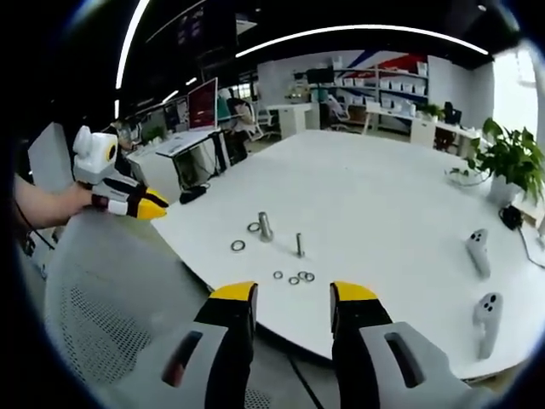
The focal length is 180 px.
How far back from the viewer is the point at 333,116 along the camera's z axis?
3989 mm

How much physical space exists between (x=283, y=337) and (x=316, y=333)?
4.9 centimetres

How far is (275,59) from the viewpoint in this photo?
451.5cm

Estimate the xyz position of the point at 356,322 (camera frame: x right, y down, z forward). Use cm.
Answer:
(3.1, 5.3, 6.5)

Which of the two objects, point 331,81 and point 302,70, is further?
point 302,70

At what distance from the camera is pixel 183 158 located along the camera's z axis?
2.020 metres

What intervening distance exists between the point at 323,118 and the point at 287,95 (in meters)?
2.043

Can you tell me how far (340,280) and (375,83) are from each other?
5505mm

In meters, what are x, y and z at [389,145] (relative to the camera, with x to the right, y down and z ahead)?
(0.589, -0.341, 0.875)

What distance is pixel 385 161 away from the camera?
2.258 ft

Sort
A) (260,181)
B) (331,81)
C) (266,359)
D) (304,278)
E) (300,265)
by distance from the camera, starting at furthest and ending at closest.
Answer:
(331,81), (260,181), (300,265), (304,278), (266,359)

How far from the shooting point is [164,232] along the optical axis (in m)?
0.452

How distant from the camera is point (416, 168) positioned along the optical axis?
61.7 cm

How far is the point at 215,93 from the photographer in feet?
2.088

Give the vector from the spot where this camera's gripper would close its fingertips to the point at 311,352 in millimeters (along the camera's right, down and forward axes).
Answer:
(24, 156, 65)

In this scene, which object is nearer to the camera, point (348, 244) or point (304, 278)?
point (304, 278)

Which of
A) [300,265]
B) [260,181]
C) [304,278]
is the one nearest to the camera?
[304,278]

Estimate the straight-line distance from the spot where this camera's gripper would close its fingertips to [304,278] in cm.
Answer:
19.4

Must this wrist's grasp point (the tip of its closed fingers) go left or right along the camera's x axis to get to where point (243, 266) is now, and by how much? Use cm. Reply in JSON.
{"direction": "left", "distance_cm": 9.9}

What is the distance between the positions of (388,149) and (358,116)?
4319 mm

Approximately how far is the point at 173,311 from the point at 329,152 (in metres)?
0.831

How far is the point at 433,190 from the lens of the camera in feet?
1.556

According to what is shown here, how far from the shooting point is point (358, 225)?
0.398 m

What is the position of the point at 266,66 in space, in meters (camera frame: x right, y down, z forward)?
(-0.701, -4.645, 4.743)

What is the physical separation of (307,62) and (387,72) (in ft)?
8.080

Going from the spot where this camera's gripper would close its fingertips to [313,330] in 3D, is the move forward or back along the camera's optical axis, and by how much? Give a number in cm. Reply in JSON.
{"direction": "forward", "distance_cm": 9.4}

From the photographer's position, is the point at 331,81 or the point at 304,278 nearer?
the point at 304,278
